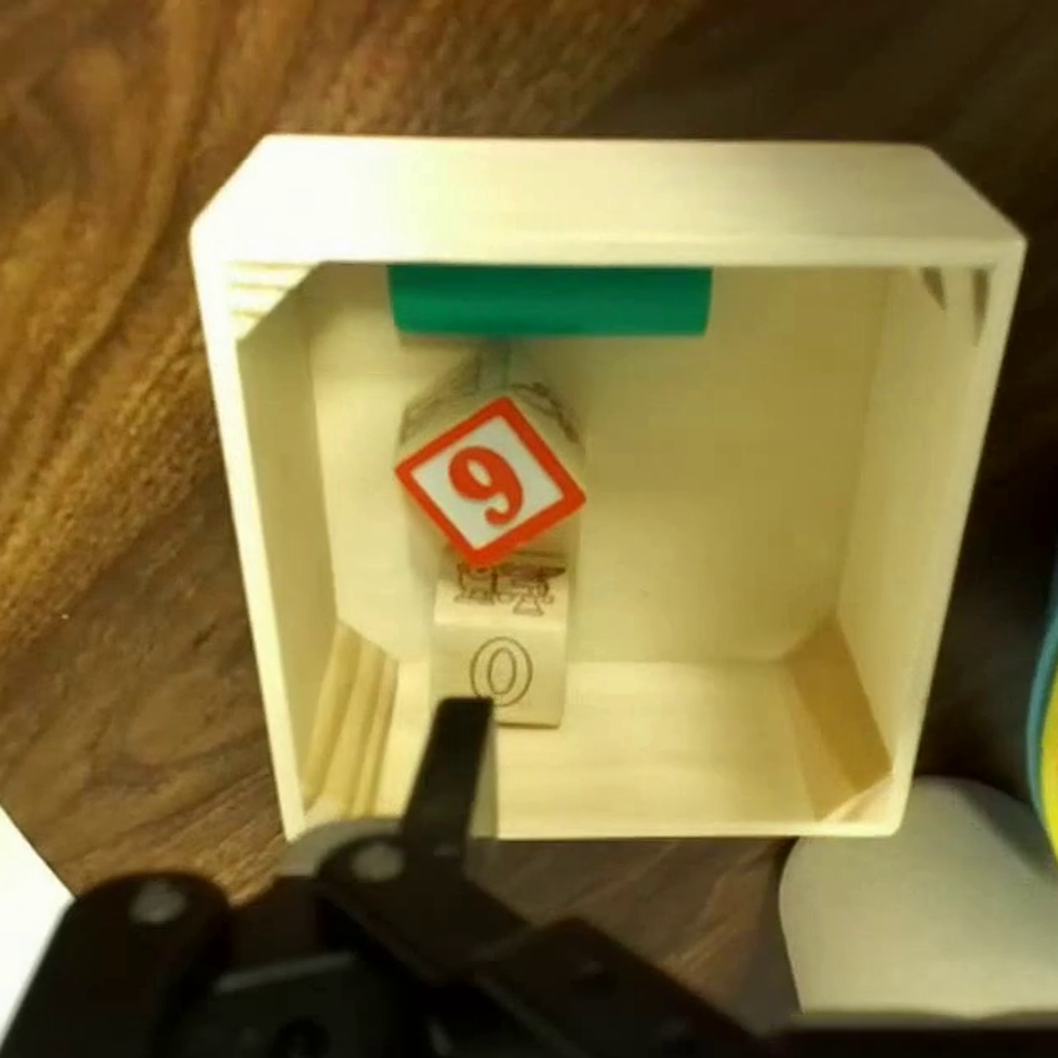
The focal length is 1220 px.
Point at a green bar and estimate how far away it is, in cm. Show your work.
Position in the image: (546, 299)
Edge pixels: (390, 301), (709, 305)
Size in pixels = √((709 − 390)² + (305 − 301)²) = 319 px
Actual size ≈ 6.1 cm
Depth = focal length × actual size / size in pixels = 1220 × 6.1 / 319 = 23.3 cm
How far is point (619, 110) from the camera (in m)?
0.24
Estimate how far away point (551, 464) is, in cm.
24.8
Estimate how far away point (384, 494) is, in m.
0.29
